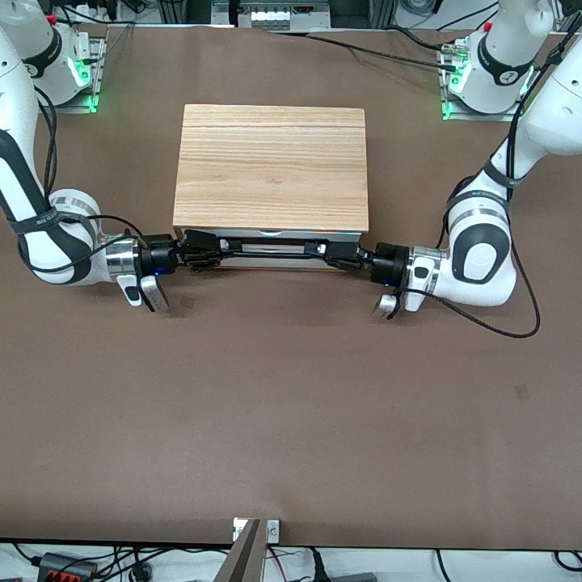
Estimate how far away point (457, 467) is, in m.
1.003
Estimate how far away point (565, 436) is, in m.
1.020
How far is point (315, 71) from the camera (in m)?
1.288
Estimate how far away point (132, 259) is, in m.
0.925
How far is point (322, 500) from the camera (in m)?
0.986
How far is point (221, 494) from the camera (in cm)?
98.5
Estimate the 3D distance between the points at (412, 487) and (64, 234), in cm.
76.4
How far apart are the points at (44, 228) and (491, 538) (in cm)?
93.1
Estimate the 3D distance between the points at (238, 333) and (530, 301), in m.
0.618
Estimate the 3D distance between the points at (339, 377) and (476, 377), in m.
0.275
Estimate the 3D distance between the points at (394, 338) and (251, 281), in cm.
31.9
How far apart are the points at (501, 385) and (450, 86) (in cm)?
72.3
